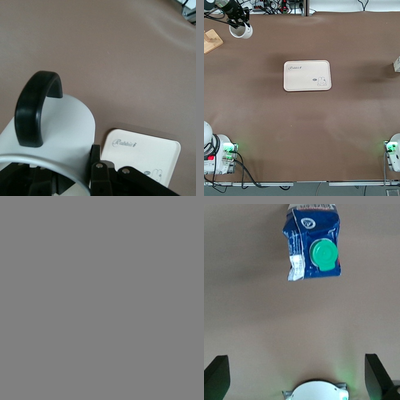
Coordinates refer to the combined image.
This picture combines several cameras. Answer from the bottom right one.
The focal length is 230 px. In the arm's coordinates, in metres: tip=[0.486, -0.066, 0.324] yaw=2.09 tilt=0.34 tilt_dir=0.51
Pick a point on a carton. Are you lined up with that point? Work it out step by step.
Carton: pixel (314, 246)
Going straight down, the gripper lands at: (302, 277)
Error right in the image ≈ 0.015 m
Error up in the image ≈ 0.039 m
Image right, in the arm's axes = (cos(yaw), sin(yaw)) = (cos(2.09), sin(2.09)) = (-0.496, 0.868)
Image up, in the arm's axes = (-sin(yaw), cos(yaw)) = (-0.868, -0.496)
Move = error right × image right + error up × image up = 0.015 × (-0.496, 0.868) + 0.039 × (-0.868, -0.496) = (-0.041, -0.006) m
New position = tip + move = (0.486, -0.066) + (-0.041, -0.006) = (0.445, -0.072) m
Distance to move = √((-0.041)² + (-0.006)²) = 0.041 m
Lined up (within 0.02 m)? 0.041 ≥ 0.02, so no
